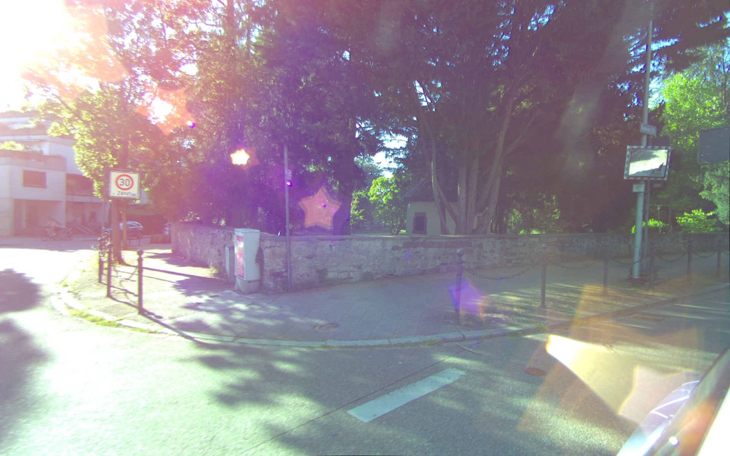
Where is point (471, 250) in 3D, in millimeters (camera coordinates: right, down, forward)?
(3029, 713, 10237)

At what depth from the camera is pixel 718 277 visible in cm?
976

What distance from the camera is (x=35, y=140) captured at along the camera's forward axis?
36.8 meters

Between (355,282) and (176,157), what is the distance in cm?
1135

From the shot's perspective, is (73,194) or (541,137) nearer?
(541,137)

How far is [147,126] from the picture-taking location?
11.6m

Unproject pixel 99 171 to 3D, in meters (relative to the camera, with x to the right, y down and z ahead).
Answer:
(-8.92, -1.72, 12.89)

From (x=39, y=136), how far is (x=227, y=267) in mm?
40543

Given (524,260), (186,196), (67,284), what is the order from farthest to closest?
(186,196) → (524,260) → (67,284)

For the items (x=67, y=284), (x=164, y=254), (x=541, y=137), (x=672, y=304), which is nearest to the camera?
(x=672, y=304)

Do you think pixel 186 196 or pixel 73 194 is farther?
pixel 73 194

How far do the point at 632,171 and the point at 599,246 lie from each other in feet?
18.8

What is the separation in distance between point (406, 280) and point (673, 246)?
14.6 m

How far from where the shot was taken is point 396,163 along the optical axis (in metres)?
14.3

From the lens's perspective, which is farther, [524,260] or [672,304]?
[524,260]

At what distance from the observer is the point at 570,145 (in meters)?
14.0

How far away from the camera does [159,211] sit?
16444 mm

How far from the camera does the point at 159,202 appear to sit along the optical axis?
45.0ft

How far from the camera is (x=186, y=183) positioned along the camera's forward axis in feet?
44.3

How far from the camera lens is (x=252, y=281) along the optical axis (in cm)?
763

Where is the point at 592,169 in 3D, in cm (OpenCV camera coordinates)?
(1124, -253, 1825)

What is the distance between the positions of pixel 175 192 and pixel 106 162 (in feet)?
7.42

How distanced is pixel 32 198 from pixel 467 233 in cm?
4010
